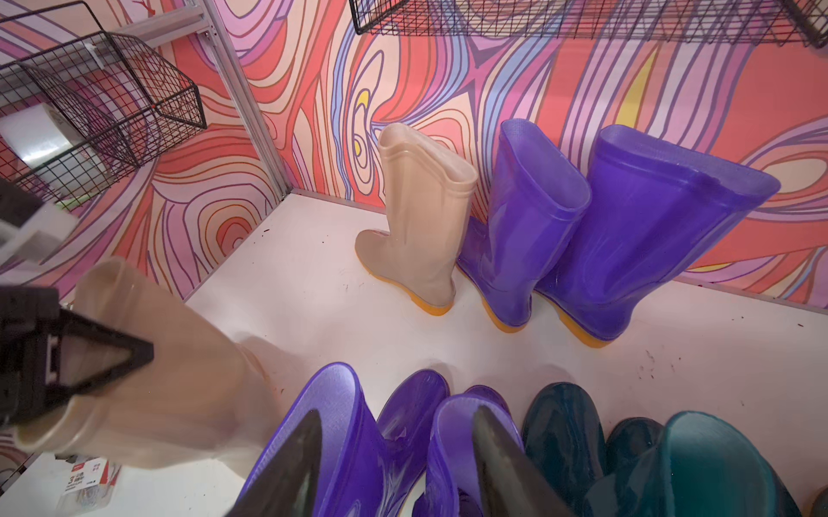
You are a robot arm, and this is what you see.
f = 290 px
Input: If this image were spun half a turn, would the gripper appear right of the purple boot near x=510, y=252? Return JSON.
Output: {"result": "yes"}
Input: For the purple boot near x=510, y=252 to switch to the other side of the gripper, must it move left or right in the camera's view? Return JSON.
Output: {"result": "left"}
